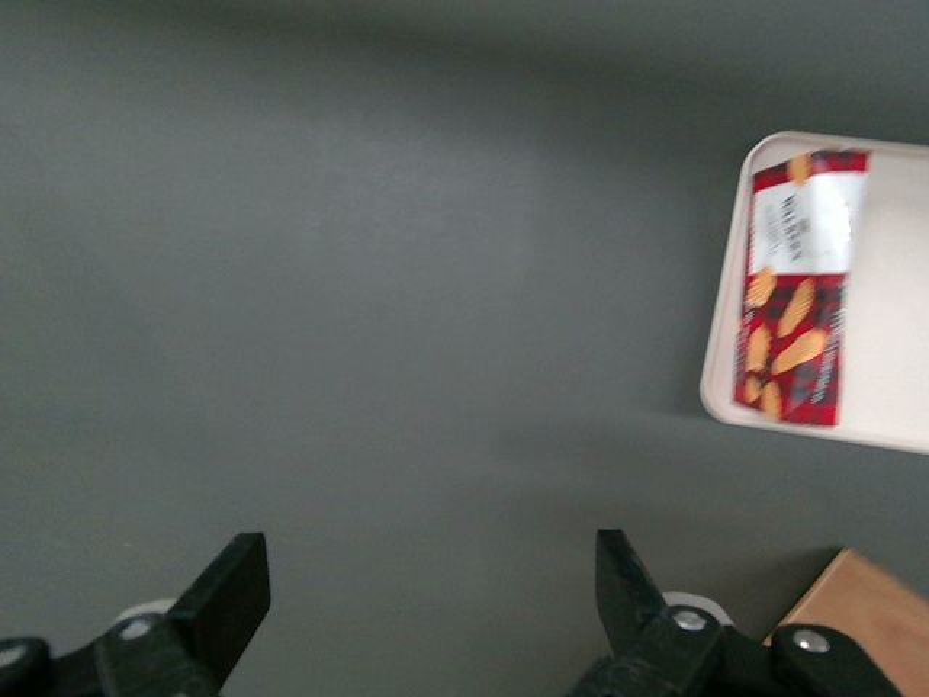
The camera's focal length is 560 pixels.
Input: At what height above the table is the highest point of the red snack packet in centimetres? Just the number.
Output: 10.7
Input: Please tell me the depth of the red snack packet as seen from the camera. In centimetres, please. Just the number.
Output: 42.4
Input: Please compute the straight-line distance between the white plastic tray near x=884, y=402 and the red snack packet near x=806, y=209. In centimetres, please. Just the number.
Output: 22.5
